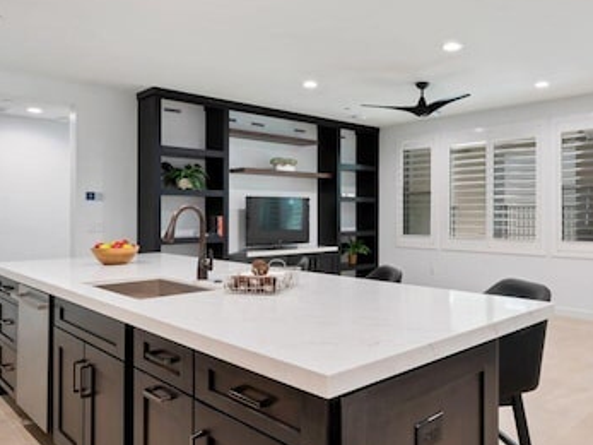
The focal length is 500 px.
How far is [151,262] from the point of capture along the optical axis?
11.6ft

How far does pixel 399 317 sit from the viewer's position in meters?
1.59

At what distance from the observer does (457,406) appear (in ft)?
4.62

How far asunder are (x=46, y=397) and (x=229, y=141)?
4.27 metres

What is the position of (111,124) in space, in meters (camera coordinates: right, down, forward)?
(-1.93, -1.06, 5.89)

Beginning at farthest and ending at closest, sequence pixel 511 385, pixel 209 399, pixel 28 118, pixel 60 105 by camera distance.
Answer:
pixel 28 118, pixel 60 105, pixel 511 385, pixel 209 399

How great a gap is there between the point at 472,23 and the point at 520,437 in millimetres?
2758

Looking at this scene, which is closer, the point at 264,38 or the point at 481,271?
the point at 264,38

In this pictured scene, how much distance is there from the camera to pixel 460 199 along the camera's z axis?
22.1 feet

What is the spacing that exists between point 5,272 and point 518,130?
5.38 metres

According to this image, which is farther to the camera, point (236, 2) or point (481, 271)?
point (481, 271)

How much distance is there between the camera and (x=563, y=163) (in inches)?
217

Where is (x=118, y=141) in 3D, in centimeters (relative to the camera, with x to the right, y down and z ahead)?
(-188, -88, 593)

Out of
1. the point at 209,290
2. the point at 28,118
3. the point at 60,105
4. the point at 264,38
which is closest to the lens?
the point at 209,290

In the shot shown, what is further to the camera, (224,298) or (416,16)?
(416,16)

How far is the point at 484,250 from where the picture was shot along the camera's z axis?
6.38m

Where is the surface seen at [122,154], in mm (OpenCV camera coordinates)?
(-1852, -736, 5954)

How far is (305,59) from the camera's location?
14.7 feet

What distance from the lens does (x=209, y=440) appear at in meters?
1.46

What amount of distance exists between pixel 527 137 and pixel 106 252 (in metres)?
4.92

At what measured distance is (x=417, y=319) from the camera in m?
1.55

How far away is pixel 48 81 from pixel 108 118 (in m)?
0.63

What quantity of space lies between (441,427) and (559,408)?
207 centimetres
